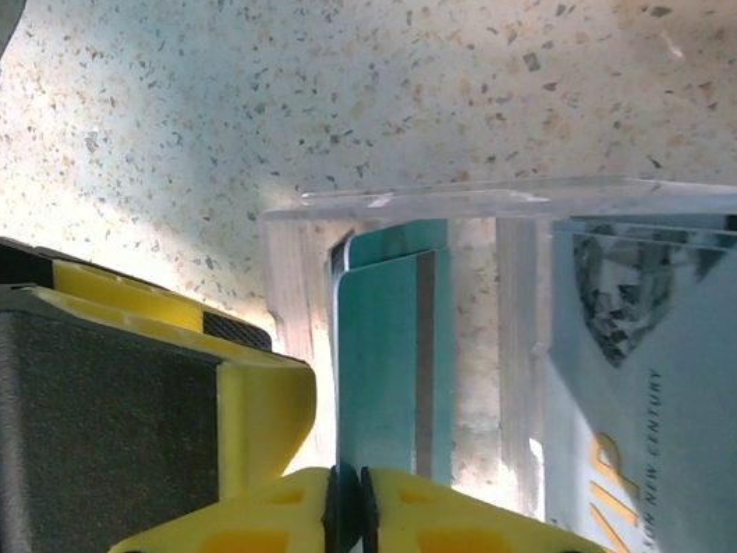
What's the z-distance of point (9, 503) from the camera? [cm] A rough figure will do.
The camera is 8 centimeters from point (9, 503).
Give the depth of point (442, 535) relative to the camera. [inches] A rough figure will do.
Around 3 inches.
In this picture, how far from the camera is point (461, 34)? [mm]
Roughly 144 millimeters.
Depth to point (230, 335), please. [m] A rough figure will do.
The camera is 0.15 meters from point (230, 335).
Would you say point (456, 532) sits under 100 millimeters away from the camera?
yep
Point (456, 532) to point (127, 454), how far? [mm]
54 millimeters or so.
